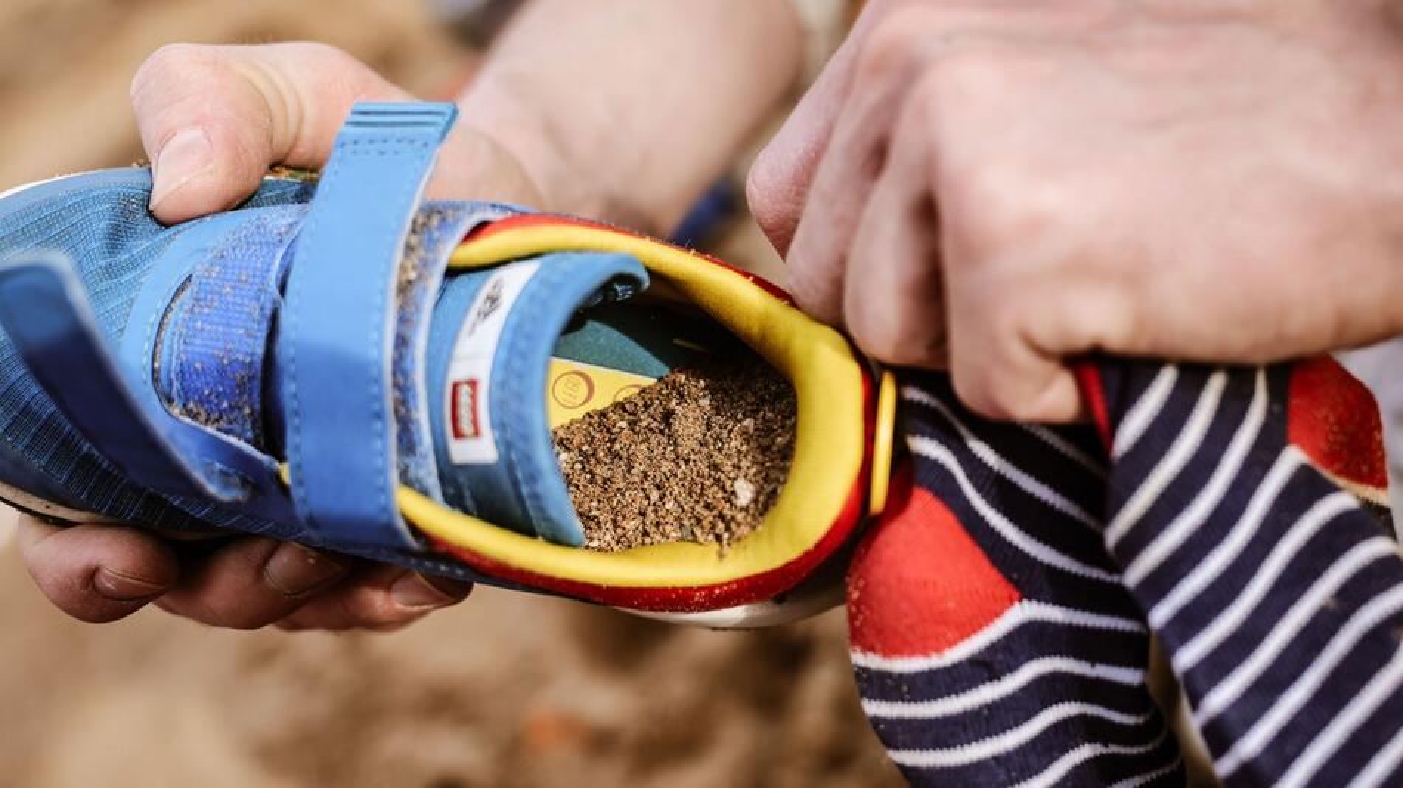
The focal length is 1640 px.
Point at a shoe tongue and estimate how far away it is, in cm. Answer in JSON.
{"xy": [510, 384], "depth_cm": 31.3}
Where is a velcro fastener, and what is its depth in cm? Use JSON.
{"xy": [353, 320], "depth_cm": 31.6}
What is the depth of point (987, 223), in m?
0.275
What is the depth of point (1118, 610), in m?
0.320
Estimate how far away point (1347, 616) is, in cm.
29.1
